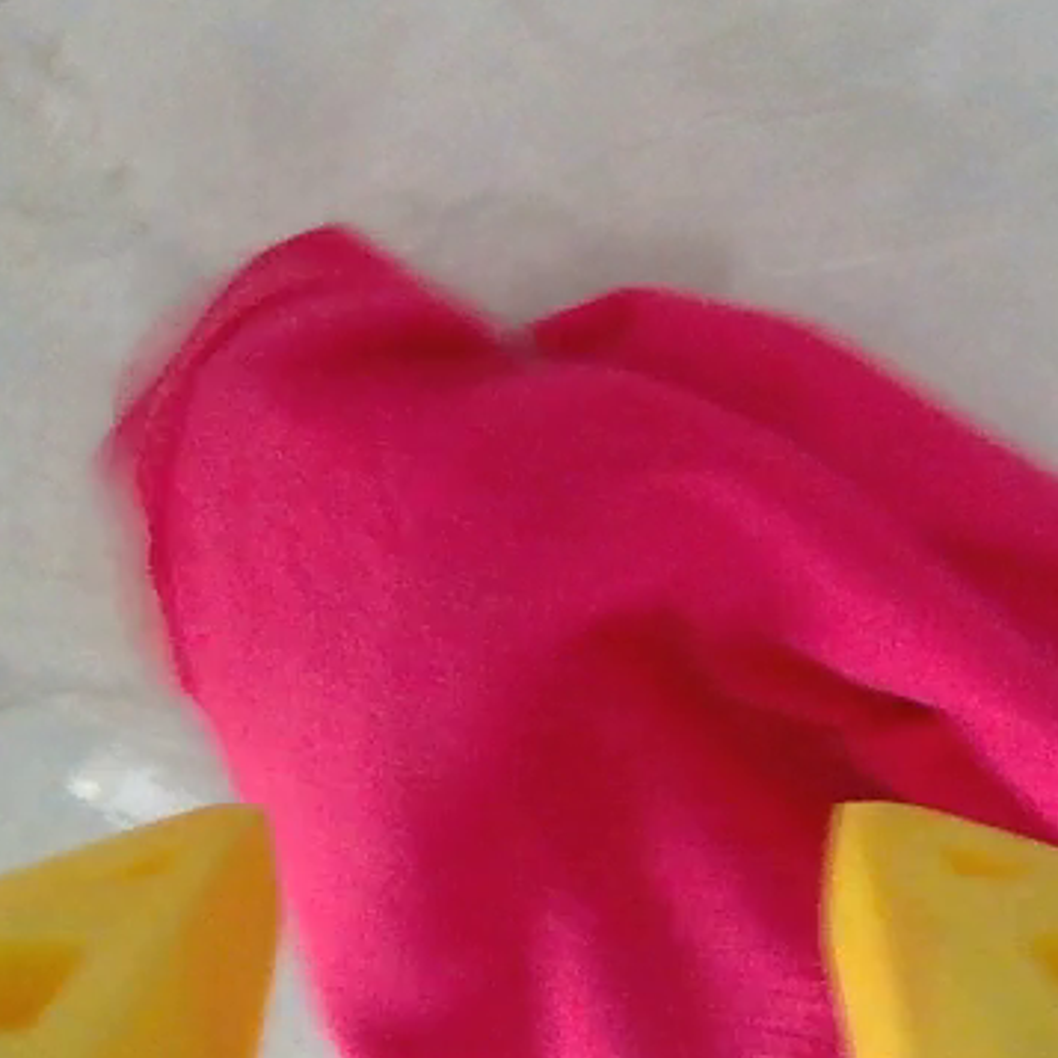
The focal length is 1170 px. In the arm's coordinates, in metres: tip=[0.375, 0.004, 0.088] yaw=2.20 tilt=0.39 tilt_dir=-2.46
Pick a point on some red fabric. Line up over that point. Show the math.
Red fabric: pixel (549, 617)
Going straight down, the gripper lands at: (558, 689)
Gap right in the image ≈ -0.001 m
Gap up in the image ≈ 0.009 m
Image right, in the arm's axes = (cos(yaw), sin(yaw)) = (cos(2.20), sin(2.20)) = (-0.589, 0.808)
Image up, in the arm's axes = (-sin(yaw), cos(yaw)) = (-0.808, -0.589)
Move = gap right · image right + gap up · image up = -0.001 · (-0.589, 0.808) + 0.009 · (-0.808, -0.589) = (-0.007, -0.006) m
Goal = tip + move = (0.375, 0.004) + (-0.007, -0.006) = (0.368, -0.002) m
Length of the move = √((-0.007)² + (-0.006)²) = 0.009 m
Lined up before the move (within 0.02 m)? 0.009 < 0.02, so yes
